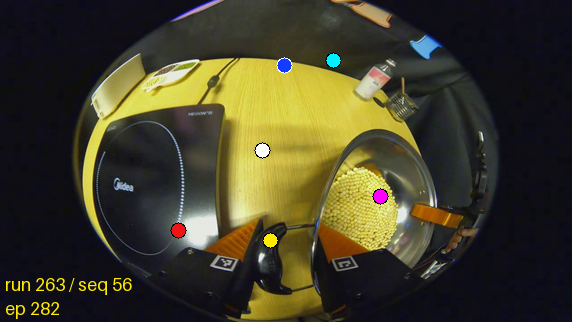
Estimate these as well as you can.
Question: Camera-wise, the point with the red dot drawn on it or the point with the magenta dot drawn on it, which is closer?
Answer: The point with the red dot drawn on it.

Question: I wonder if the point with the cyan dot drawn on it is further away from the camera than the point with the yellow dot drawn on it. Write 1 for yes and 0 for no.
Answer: 1

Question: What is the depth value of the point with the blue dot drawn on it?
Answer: 0.316 m.

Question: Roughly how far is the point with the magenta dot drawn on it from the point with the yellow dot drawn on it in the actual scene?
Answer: 0.193 m.

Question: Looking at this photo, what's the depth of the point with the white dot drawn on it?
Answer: 0.203 m.

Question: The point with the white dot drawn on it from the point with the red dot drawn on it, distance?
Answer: 0.161 m.

